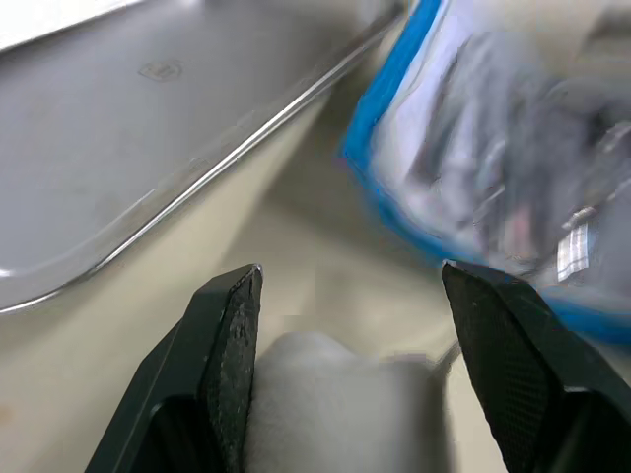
[INFO] deeper object, the point at x=400, y=323 vs the point at x=404, y=407: point at x=400, y=323
[INFO] the point at x=238, y=364 distance to camera (cm): 7.2
[INFO] distant one of the point at x=315, y=241, the point at x=99, y=353: point at x=315, y=241
[INFO] measured distance the point at x=404, y=407 to the point at x=99, y=353 (cm): 9.4
[INFO] how much farther the point at x=399, y=405 is than the point at x=497, y=331 (cm): 3.0
